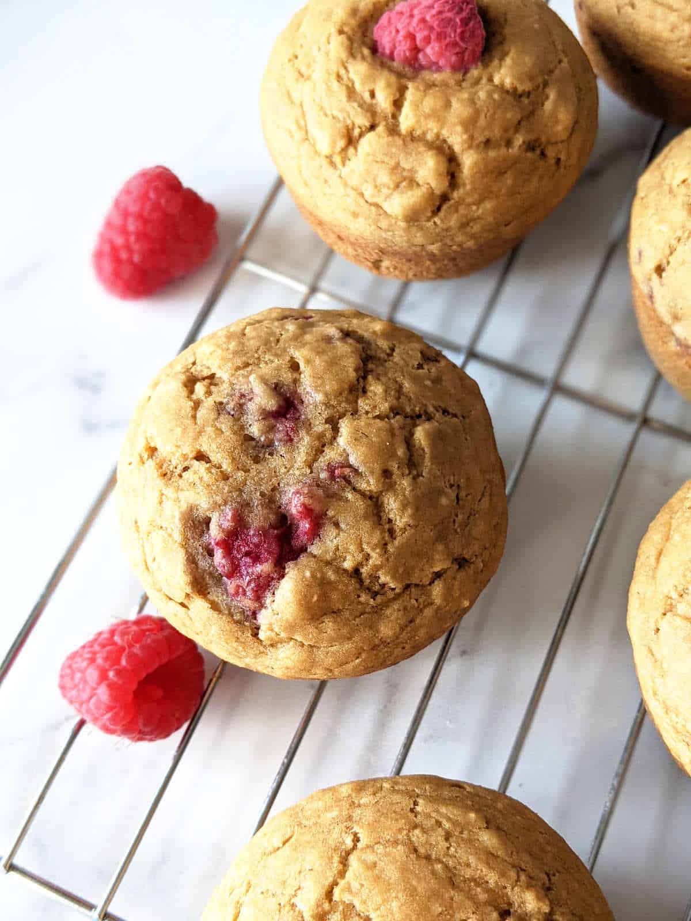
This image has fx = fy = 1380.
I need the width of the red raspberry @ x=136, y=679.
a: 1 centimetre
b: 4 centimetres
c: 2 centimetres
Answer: c
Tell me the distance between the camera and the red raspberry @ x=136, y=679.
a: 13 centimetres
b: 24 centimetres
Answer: b
